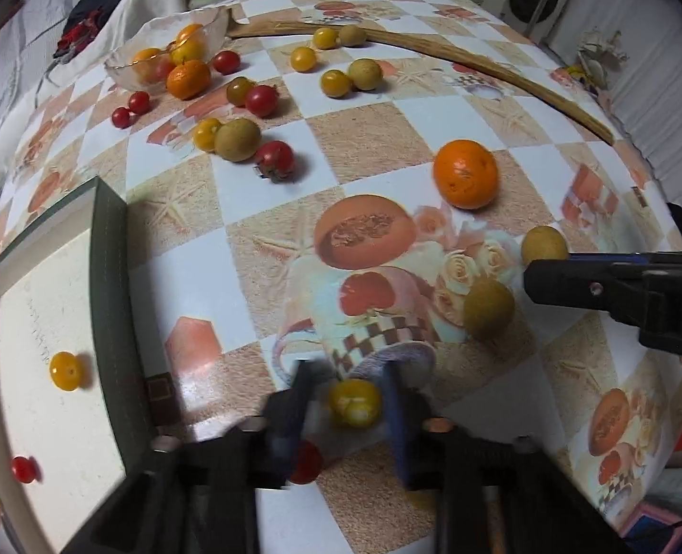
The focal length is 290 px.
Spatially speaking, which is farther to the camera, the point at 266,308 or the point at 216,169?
the point at 216,169

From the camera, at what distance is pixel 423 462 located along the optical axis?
6.5 cm

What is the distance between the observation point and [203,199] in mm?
153

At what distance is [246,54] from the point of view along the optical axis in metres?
0.210

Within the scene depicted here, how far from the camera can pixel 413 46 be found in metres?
0.212

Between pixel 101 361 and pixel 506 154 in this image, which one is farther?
pixel 506 154

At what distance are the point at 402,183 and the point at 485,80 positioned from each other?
0.176 m

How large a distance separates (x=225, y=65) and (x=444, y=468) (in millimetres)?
289

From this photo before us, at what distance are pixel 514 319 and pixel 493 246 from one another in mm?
43

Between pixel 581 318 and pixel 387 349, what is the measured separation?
0.130m

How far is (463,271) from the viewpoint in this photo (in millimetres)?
144

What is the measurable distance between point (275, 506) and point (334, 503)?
0.028 m

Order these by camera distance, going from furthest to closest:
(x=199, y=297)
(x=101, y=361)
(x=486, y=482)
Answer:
(x=199, y=297) > (x=101, y=361) > (x=486, y=482)

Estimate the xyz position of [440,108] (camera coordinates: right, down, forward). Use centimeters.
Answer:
(7.4, -12.8, 18.7)

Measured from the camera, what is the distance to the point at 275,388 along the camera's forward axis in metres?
0.123

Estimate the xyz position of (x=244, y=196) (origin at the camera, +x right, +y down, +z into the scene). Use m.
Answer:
(-0.054, -0.045, 0.154)

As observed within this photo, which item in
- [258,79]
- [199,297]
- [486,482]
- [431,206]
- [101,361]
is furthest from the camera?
[258,79]

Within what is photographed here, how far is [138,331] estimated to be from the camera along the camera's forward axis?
0.128 meters

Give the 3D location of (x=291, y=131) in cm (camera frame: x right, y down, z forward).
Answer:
(-3.2, -9.4, 17.2)

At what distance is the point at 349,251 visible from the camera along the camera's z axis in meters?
0.145

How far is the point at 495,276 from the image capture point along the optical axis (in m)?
0.144

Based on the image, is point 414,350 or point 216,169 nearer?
point 414,350

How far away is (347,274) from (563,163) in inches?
8.23
